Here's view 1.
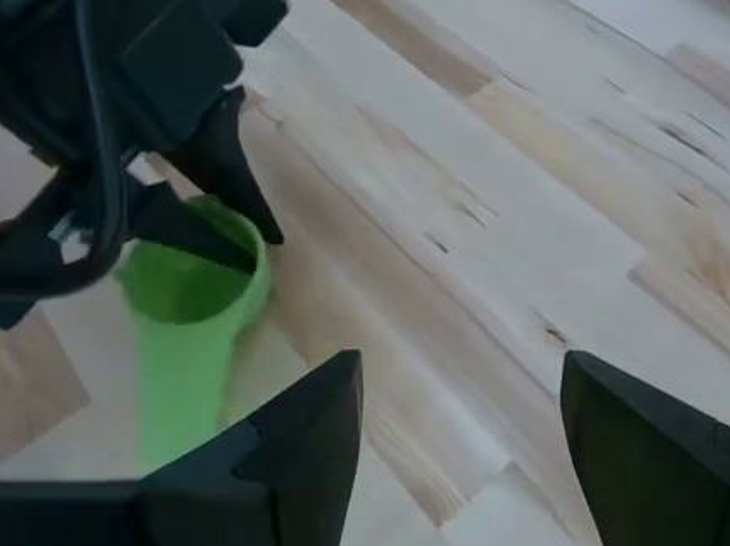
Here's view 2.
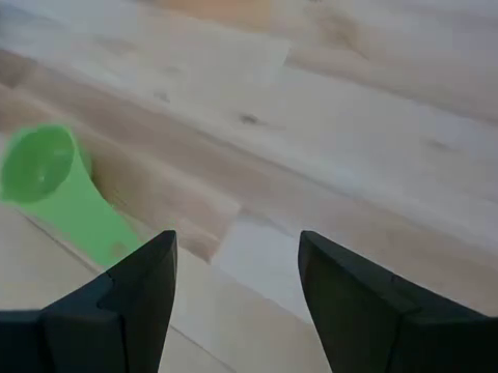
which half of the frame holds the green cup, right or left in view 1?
Left

